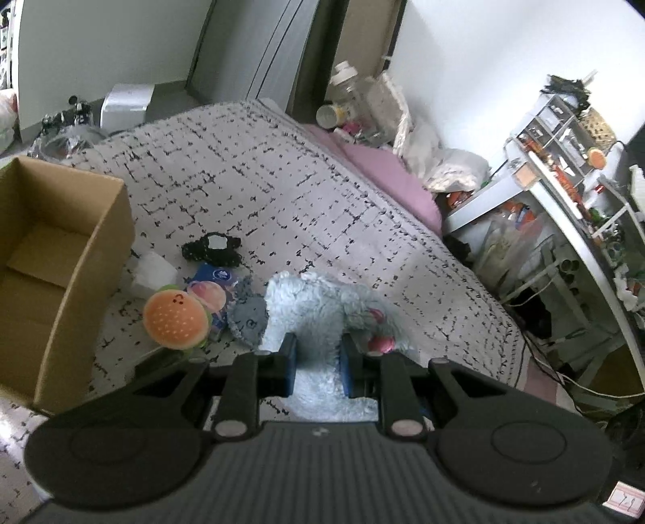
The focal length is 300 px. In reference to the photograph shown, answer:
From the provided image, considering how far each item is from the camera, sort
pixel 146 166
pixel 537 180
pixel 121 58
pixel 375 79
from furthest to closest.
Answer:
pixel 121 58
pixel 375 79
pixel 537 180
pixel 146 166

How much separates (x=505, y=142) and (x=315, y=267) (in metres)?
0.78

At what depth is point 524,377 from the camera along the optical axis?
0.43 m

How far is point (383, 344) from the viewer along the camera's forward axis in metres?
0.15

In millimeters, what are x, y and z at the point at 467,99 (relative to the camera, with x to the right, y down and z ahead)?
(454, -517, 729)

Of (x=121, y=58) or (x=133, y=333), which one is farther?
(x=121, y=58)

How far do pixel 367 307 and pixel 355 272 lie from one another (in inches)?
9.44

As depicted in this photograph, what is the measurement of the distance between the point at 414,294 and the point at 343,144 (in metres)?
0.39

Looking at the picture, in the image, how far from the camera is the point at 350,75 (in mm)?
588

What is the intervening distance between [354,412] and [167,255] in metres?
0.26

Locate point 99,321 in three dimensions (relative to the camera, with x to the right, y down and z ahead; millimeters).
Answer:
(-188, 45, 204)

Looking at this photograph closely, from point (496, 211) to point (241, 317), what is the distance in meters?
0.80

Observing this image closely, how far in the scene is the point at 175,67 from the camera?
111.8 centimetres

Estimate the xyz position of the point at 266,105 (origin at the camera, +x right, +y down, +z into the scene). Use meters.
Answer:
(-0.110, -0.343, 0.554)

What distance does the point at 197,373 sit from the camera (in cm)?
8.2

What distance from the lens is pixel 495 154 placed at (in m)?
0.76

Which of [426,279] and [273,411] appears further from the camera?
[426,279]

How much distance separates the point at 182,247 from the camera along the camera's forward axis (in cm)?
30.4

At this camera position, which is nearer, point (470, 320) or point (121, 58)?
point (470, 320)

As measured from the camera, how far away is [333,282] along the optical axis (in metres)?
0.16

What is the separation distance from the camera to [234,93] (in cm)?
117.1

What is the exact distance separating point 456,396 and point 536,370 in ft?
1.89

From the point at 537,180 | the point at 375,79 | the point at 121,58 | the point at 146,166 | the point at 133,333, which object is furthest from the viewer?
the point at 121,58
